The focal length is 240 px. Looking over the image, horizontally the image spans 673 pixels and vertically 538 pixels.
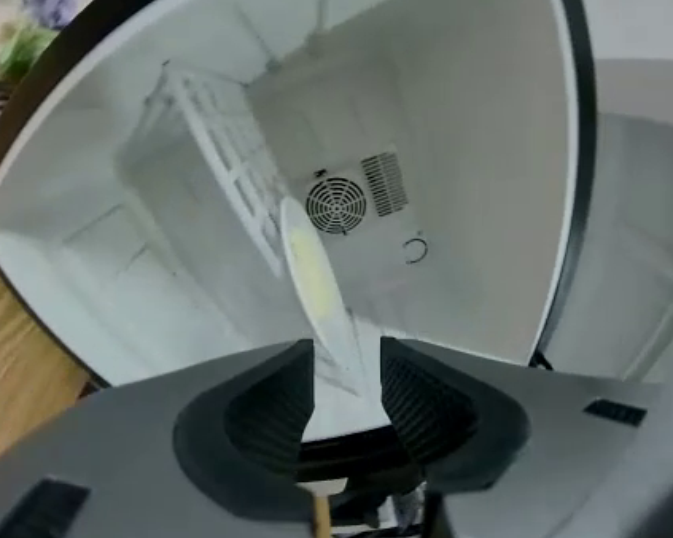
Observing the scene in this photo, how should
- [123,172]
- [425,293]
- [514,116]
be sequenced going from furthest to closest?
1. [425,293]
2. [123,172]
3. [514,116]

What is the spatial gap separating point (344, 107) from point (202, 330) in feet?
1.212

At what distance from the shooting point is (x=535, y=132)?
106 mm

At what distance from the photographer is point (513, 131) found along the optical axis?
4.83 inches

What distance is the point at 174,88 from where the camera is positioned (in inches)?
3.45

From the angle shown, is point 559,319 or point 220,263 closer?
point 559,319

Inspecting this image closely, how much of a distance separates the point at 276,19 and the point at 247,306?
0.376 metres

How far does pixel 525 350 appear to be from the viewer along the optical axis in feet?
0.733

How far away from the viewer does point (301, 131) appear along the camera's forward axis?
0.252 m

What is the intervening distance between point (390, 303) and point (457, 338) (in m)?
0.116

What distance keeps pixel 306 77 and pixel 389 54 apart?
101 millimetres

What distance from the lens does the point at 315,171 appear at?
28.2cm

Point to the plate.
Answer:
(309,274)

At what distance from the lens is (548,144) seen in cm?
10.2

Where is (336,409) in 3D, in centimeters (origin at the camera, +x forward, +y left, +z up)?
(29.1, 0.1, -17.8)

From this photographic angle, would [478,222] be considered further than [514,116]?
Yes

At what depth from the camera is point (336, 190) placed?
291 millimetres

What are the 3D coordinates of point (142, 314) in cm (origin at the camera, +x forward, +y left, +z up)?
(25.1, 23.3, -6.3)
